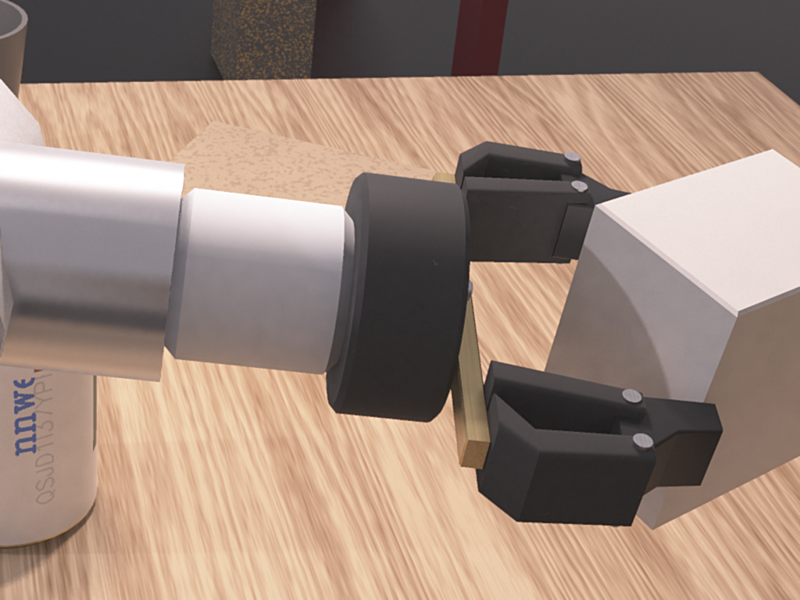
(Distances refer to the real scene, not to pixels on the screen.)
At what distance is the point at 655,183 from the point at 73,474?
0.502m

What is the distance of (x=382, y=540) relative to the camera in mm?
654

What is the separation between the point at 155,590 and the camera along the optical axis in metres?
0.612

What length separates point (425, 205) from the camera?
0.365 m

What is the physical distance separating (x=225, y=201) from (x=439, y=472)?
13.90 inches

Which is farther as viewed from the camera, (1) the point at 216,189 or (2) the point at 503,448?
(1) the point at 216,189

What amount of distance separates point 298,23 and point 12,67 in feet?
5.904

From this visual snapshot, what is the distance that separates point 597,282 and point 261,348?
0.084 meters

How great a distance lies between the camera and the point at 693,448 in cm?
35.3

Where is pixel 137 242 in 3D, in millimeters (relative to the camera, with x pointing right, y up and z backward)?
(-60, 13, -350)

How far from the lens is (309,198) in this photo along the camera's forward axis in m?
0.836

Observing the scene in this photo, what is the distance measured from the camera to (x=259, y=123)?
3.325 ft

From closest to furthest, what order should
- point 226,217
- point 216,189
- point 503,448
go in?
point 503,448 < point 226,217 < point 216,189

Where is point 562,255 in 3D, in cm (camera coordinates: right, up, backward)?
(4.6, 1.2, -42.7)

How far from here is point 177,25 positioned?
2965 millimetres

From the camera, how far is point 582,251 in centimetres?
37.8

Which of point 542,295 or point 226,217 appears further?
point 542,295

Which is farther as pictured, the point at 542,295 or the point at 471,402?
the point at 542,295

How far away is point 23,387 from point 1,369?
0.040ft

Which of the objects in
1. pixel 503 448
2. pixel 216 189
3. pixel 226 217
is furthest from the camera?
pixel 216 189

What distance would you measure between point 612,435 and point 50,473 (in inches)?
13.03

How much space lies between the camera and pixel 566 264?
88.7 cm

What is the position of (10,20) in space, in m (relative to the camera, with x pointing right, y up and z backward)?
(-0.226, 0.162, -0.884)
